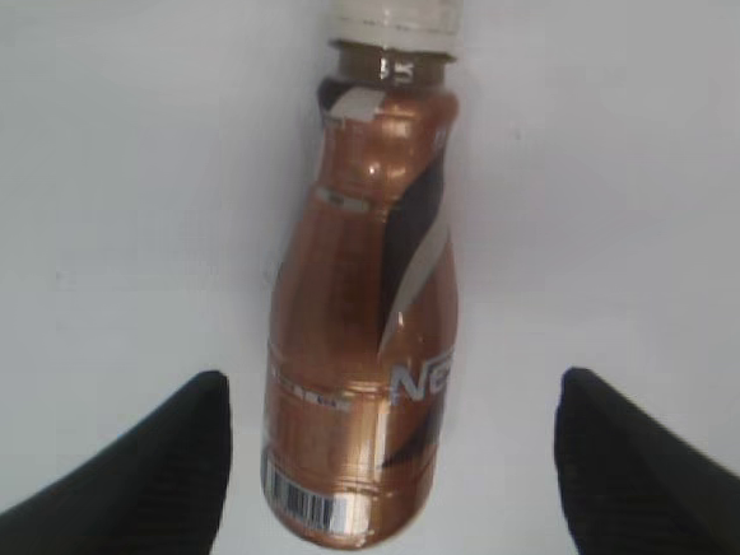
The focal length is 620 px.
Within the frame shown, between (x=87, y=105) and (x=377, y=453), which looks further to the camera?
(x=87, y=105)

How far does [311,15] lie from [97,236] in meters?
0.105

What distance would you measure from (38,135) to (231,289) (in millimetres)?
78

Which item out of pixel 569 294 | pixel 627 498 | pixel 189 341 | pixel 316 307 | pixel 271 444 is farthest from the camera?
pixel 189 341

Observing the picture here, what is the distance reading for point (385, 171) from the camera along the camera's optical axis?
0.153 m

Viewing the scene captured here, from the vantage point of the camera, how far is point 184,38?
7.36 inches

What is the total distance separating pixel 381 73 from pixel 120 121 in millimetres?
98

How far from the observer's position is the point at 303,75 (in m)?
0.189

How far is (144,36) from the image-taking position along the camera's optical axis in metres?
0.188

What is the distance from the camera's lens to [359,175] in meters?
0.155

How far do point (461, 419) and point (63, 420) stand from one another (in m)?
0.157

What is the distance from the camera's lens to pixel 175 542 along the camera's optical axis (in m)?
0.095

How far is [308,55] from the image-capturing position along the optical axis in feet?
0.610

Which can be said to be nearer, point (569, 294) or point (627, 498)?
point (627, 498)

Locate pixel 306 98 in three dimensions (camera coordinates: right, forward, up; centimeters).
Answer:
(-2.0, 19.1, 5.5)

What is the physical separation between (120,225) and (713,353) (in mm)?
209

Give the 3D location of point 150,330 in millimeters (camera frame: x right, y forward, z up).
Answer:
(-80, 233, -19)

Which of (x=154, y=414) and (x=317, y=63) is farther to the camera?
(x=317, y=63)

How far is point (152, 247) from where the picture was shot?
21.8 centimetres

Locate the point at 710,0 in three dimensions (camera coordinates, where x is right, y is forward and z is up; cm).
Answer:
(9.5, 17.1, 7.7)

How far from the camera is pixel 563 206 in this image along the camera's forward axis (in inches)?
7.87

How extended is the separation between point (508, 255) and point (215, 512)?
0.130m

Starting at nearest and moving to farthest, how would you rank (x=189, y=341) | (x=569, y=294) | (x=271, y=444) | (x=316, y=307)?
(x=316, y=307) < (x=271, y=444) < (x=569, y=294) < (x=189, y=341)
